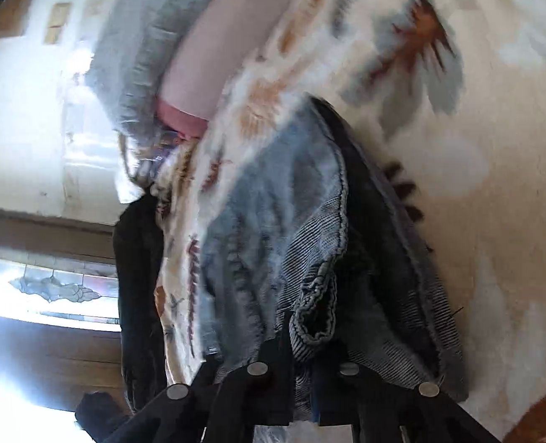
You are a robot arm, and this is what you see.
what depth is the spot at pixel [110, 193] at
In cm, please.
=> 123.7 centimetres
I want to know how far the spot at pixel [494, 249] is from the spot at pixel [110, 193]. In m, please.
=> 1.544 metres
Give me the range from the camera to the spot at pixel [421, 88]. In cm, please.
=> 13.5 centimetres
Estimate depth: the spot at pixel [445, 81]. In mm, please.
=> 119 millimetres
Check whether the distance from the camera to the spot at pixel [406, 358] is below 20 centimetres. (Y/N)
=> Y
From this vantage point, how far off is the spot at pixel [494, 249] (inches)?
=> 3.3 inches
